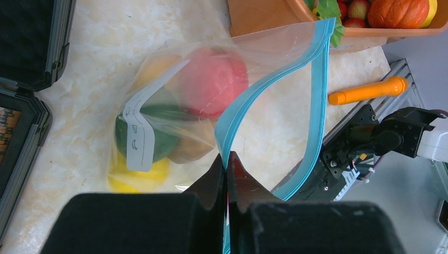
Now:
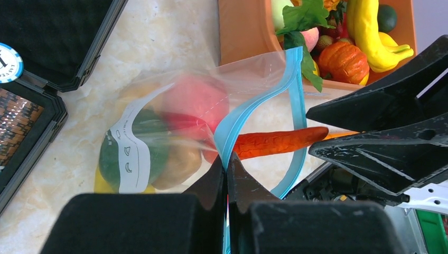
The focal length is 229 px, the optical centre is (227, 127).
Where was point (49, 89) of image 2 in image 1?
[22, 90]
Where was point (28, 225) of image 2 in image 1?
[40, 230]
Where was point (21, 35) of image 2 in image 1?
out of view
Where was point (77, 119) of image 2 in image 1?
[65, 117]
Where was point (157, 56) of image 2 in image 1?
[137, 34]
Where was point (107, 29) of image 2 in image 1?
[65, 10]
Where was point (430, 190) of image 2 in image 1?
out of view
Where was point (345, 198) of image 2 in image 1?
[364, 157]
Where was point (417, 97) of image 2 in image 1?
out of view
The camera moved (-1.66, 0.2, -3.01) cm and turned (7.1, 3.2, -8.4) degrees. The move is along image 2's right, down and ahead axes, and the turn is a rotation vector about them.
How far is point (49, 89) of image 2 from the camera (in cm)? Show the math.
Match in image 1: (22, 90)
Lens distortion: small
With the camera's turn undone = (22, 90) rotated by (-7.1, -3.2, 8.4) degrees = (8, 86)
Disparity in x = 8 − 49 = -41 px
Pixels from centre = 8 − 227 = -219 px
Depth = (focal length × move right − pixels from centre × move ahead) ÷ disparity = (229 × (-1.66) − (-219) × (-3.01)) ÷ (-41) = (-380.14 − 659.19) ÷ (-41) = -1039.33 ÷ (-41) = 25.3 cm
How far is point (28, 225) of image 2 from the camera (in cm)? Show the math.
Match in image 1: (40, 230)
Lens distortion: small
With the camera's turn undone = (40, 230) rotated by (-7.1, -3.2, 8.4) degrees = (-12, 239)
Disparity in x = -12 − 28 = -40 px
Pixels from centre = -12 − 227 = -239 px
Depth = (focal length × move right − pixels from centre × move ahead) ÷ disparity = (229 × (-1.66) − (-239) × (-3.01)) ÷ (-40) = (-380.14 − 719.39) ÷ (-40) = -1099.53 ÷ (-40) = 27.5 cm
